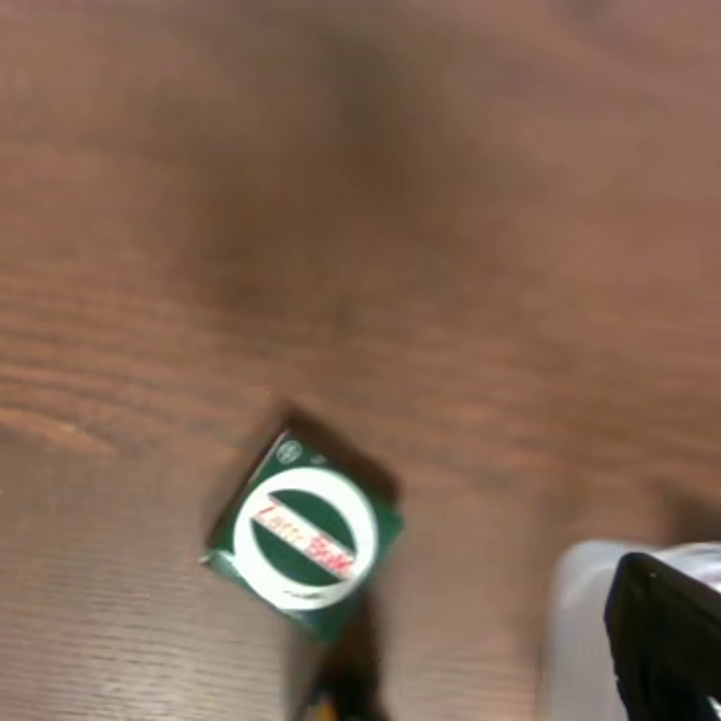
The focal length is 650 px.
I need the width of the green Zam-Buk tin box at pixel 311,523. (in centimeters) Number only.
6.1
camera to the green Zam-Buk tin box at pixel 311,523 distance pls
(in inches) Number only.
10.2
